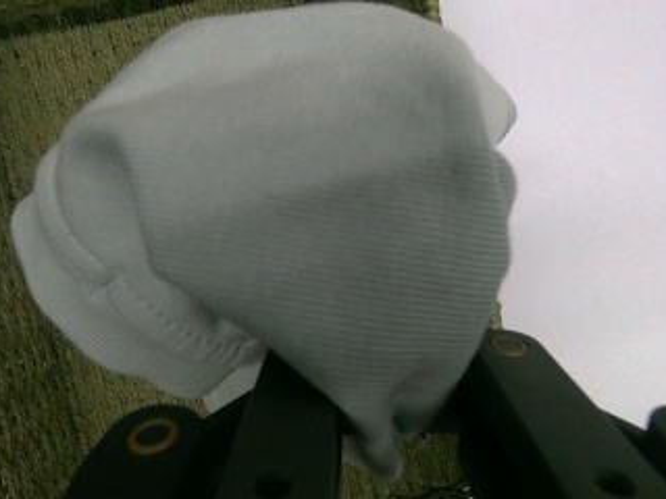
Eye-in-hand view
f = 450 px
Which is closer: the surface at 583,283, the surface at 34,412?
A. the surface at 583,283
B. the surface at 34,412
B
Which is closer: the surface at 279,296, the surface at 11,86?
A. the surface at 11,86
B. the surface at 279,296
B
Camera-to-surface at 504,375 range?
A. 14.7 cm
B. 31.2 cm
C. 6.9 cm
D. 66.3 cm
C
